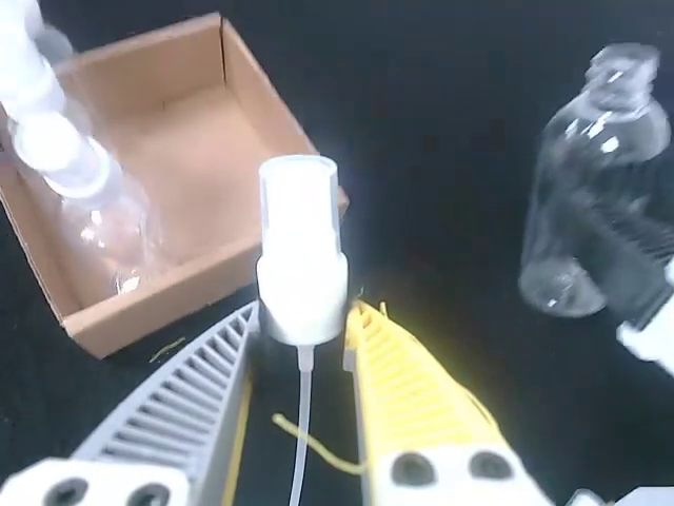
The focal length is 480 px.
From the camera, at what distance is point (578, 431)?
288mm

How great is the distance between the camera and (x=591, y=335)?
12.67 inches

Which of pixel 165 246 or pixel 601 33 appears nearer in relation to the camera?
pixel 165 246

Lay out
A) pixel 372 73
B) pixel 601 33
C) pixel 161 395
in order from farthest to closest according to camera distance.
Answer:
pixel 601 33, pixel 372 73, pixel 161 395

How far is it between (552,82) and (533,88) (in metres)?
0.024

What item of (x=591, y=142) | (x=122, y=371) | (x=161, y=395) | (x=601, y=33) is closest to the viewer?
(x=161, y=395)

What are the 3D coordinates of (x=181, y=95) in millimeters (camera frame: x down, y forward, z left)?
(-117, 370, 110)

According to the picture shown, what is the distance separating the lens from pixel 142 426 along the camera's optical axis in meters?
0.088

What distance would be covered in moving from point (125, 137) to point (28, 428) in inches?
7.83

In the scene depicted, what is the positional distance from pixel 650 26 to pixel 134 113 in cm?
54.4

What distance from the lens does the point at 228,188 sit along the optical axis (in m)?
0.335

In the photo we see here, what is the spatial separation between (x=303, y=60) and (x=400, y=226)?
0.179 metres

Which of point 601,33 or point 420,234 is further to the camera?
point 601,33

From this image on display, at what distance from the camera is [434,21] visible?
46.9 cm

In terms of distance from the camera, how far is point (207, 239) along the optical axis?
313 millimetres

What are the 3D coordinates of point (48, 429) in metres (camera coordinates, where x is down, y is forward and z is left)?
(0.095, 0.248, 0.143)

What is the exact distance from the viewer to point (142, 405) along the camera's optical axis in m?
0.091

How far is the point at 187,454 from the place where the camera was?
0.274 feet

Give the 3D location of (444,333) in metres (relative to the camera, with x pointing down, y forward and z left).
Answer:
(0.056, 0.307, -0.077)

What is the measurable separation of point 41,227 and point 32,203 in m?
0.017

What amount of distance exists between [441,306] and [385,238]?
0.197ft

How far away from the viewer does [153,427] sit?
0.088m
